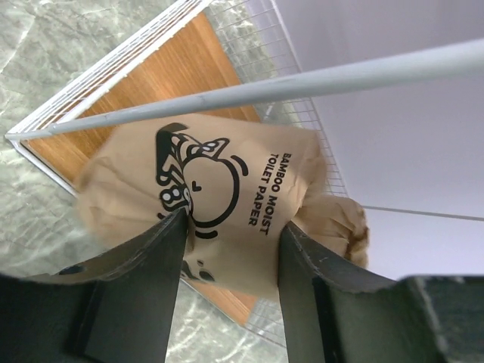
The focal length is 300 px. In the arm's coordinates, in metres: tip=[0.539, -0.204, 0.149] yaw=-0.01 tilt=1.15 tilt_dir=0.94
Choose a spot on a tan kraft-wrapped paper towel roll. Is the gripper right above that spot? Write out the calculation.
Tan kraft-wrapped paper towel roll: pixel (244, 178)
Going straight down, the gripper lands at: (104, 201)
Error right in the picture ≈ -0.010 m, after correcting for the viewing angle (in raw pixels, the point is right of the landing spot)
Error up in the picture ≈ 0.021 m
Picture right, in the arm's axes = (cos(yaw), sin(yaw)) = (cos(-0.01), sin(-0.01)) = (1.000, -0.010)
Picture up, in the arm's axes = (-sin(yaw), cos(yaw)) = (0.010, 1.000)
Move = error right × picture right + error up × picture up = -0.010 × (1.000, -0.010) + 0.021 × (0.010, 1.000) = (-0.010, 0.021) m
New position = tip + move = (0.539, -0.204) + (-0.010, 0.021) = (0.529, -0.183) m
Distance to move = √((-0.010)² + 0.021²) = 0.023 m
Lined up (within 0.02 m)? 0.023 ≥ 0.02, so no
